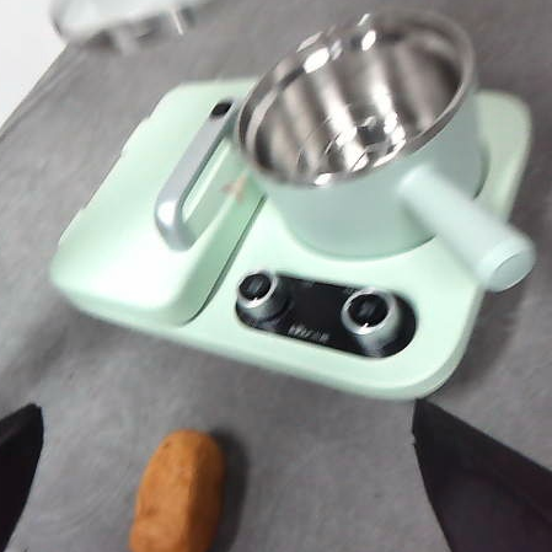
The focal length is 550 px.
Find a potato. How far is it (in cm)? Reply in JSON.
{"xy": [181, 491], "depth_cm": 36.1}
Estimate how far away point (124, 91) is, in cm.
81.7
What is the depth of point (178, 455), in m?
0.379
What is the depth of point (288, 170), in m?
0.386
